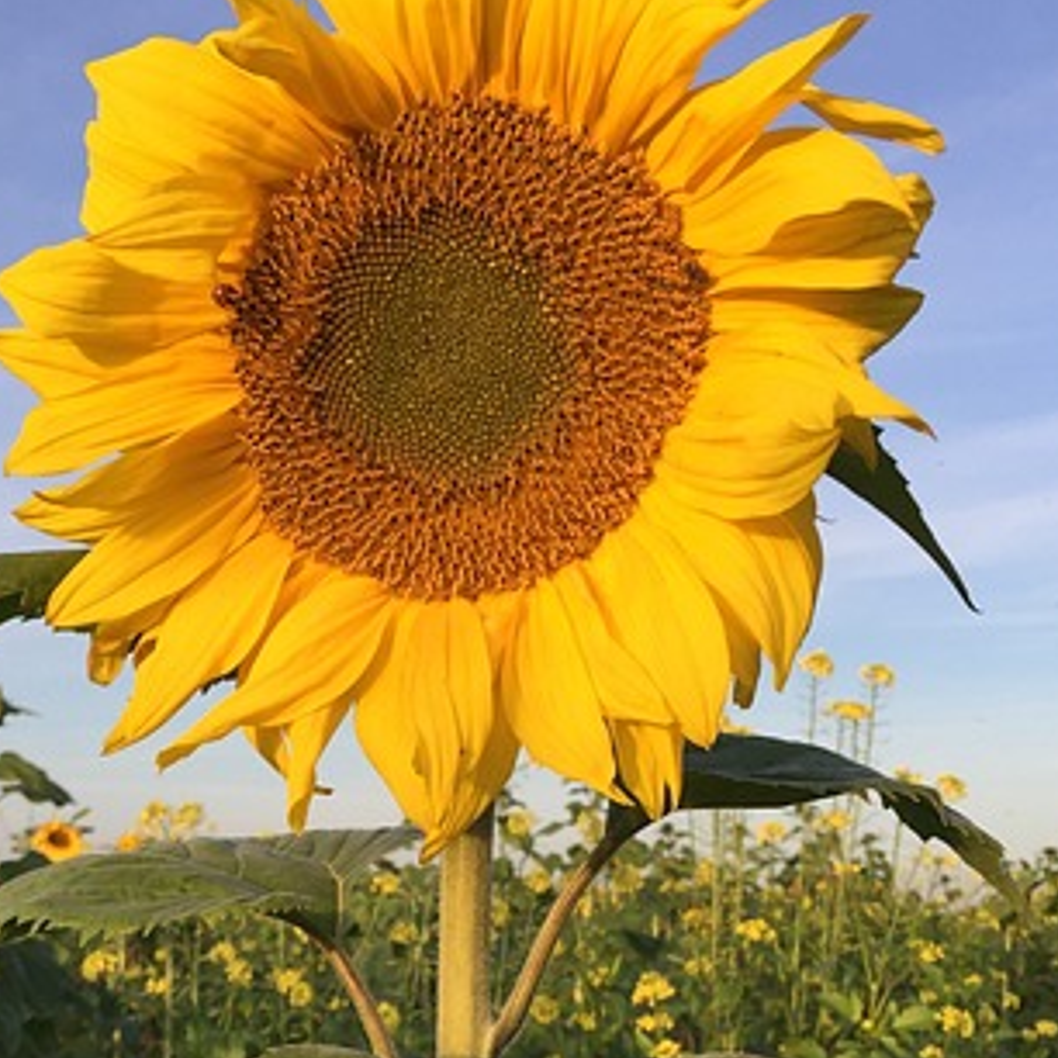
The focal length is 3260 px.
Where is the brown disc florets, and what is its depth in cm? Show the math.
Position in the image: (465, 347)
Opposite edges: (347, 568), (575, 136)
Span in pixels = sqrt((575 - 347)^2 + (568 - 136)^2) = 488 px
Physical span: about 9.7 cm
Distance = focal length * physical span / span in pixels = 3260 * 9.7 / 488 = 64.8 cm
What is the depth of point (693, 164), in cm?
62.3
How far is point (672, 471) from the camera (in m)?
0.637
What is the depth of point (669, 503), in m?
0.638
